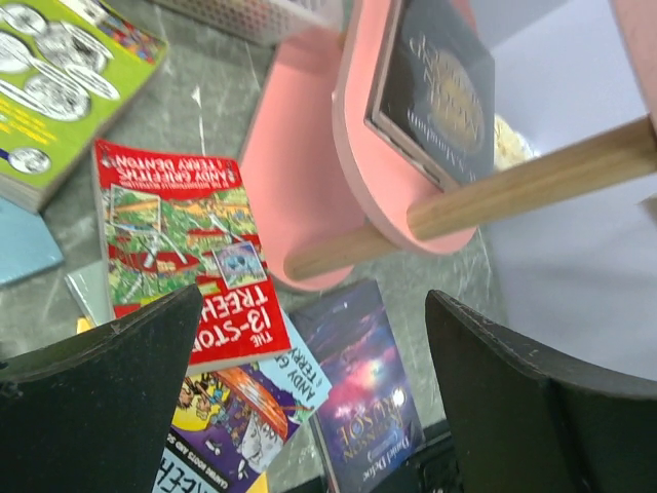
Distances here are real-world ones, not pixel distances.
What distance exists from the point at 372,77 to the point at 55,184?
0.25 metres

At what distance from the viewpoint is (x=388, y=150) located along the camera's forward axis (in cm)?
30.9

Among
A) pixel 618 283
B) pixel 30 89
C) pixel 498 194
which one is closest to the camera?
pixel 498 194

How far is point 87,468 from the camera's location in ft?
0.27

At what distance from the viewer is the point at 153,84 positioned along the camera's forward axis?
0.41 meters

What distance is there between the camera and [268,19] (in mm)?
449

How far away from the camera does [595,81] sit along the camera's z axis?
0.71m

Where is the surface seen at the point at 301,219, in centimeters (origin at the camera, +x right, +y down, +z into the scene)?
(-2.9, -3.4, 45.6)

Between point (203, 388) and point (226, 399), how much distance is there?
2.1cm

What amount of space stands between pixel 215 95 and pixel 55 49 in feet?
0.53

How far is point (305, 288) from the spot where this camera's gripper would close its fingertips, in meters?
0.29

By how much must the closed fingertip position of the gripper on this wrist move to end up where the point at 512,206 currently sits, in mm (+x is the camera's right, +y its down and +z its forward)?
(121, -44, 98)

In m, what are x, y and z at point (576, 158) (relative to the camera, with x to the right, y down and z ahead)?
(0.136, -0.049, 0.218)

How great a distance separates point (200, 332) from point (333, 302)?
20.2cm

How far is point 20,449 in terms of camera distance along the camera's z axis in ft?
0.21

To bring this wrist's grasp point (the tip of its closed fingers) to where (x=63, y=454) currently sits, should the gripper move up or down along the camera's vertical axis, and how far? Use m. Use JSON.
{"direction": "down", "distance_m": 0.020}

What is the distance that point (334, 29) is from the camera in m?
0.46

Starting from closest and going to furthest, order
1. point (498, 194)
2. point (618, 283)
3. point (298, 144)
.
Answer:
point (498, 194) < point (298, 144) < point (618, 283)

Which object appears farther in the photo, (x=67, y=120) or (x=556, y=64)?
(x=556, y=64)

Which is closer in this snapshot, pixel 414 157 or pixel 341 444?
pixel 414 157

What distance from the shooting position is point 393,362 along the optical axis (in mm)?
509

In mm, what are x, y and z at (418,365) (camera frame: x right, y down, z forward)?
(129, 164, 569)

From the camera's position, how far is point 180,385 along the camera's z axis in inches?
5.16

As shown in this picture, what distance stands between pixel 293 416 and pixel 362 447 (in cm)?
13.4

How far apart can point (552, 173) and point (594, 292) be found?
0.60m

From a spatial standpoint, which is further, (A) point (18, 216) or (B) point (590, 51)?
(B) point (590, 51)

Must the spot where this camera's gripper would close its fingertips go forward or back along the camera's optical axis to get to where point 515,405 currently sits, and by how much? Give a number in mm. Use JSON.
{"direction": "back", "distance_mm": 71}
